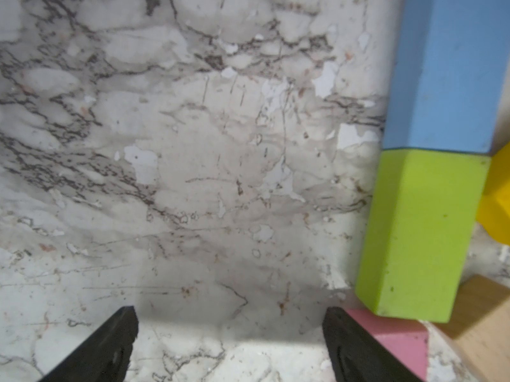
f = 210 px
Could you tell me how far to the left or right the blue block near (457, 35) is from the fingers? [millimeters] 75 mm right
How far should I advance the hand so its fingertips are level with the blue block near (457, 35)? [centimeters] 2.3 cm
